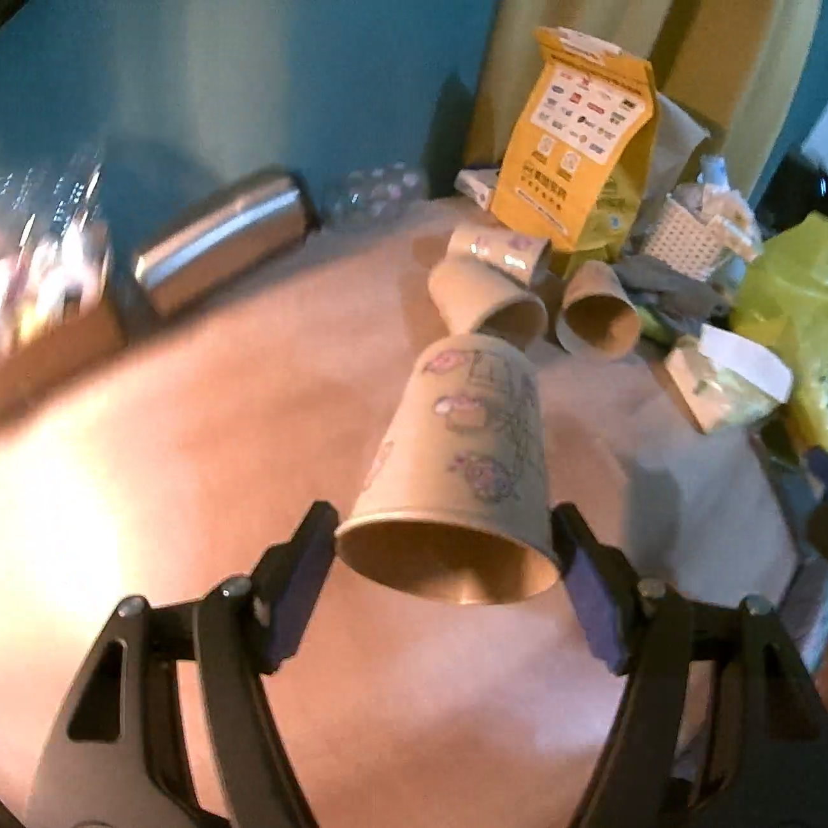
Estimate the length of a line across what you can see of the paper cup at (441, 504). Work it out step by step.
Actual size ≈ 9.2 cm
Edge pixels: (423, 352), (453, 601)
Size in the image = √((453 - 423)² + (601 - 352)²) = 251 px
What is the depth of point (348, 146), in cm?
32.5
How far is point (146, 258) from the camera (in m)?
0.220
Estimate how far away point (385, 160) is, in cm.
36.5
